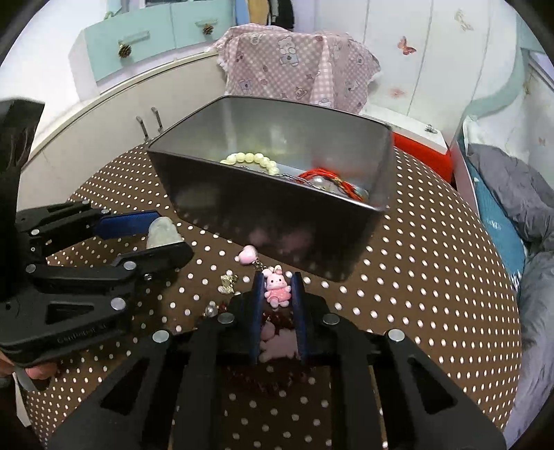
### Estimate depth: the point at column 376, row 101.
Approx. 1167 millimeters

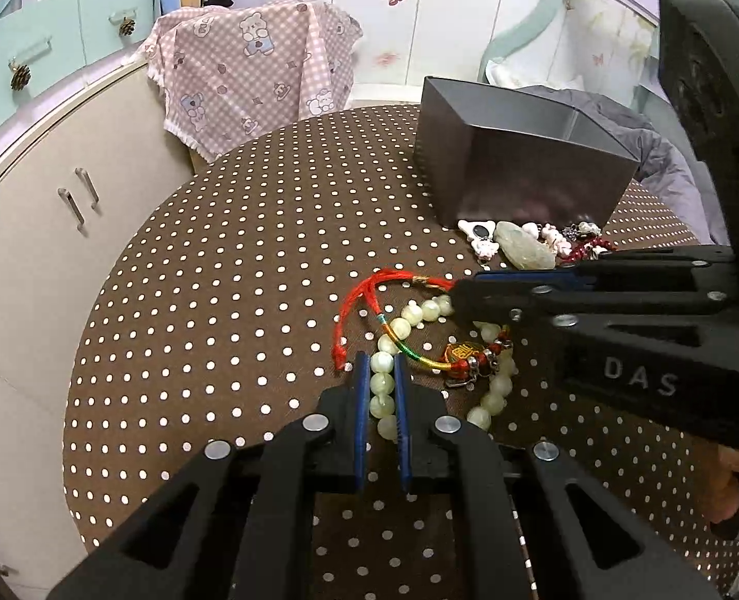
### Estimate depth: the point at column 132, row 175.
Approx. 592 millimeters

